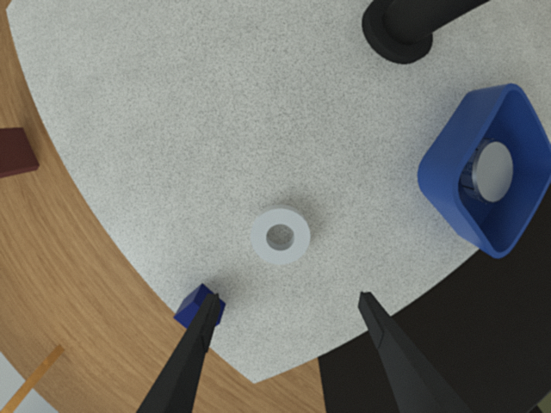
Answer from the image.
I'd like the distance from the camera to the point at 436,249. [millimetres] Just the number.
307
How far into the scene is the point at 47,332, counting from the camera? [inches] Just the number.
54.6
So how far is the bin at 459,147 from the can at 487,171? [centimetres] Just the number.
7.7
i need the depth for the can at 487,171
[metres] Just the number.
0.241
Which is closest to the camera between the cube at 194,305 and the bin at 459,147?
bin
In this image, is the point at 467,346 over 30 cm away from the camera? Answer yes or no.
yes
